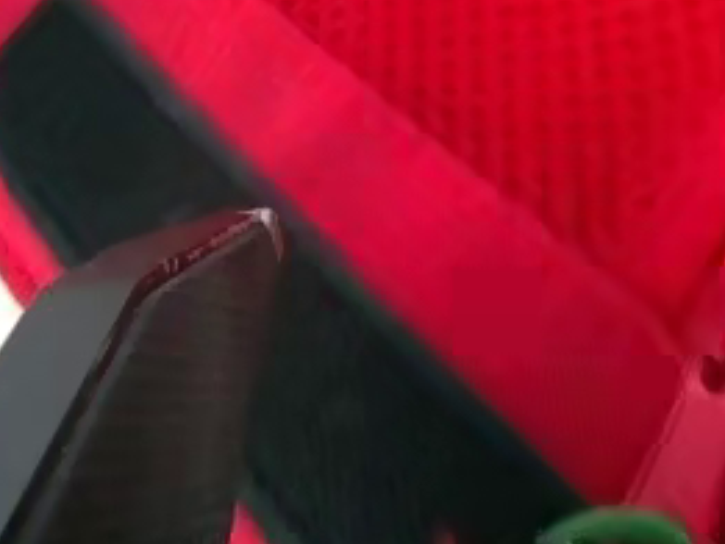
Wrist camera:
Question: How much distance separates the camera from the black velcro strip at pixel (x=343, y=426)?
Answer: Its depth is about 0.112 metres.

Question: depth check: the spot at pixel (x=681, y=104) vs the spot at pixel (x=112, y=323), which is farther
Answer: The spot at pixel (x=681, y=104).

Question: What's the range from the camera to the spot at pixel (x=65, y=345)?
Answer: Approximately 0.075 metres.

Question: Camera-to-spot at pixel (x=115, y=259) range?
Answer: The camera is 0.086 metres from the spot at pixel (x=115, y=259).

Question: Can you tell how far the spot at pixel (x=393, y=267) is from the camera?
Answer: Estimated at 0.117 metres.

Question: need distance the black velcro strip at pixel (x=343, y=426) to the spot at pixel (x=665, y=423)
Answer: About 0.033 metres apart.

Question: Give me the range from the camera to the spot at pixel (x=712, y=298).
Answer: Looks like 0.097 metres.

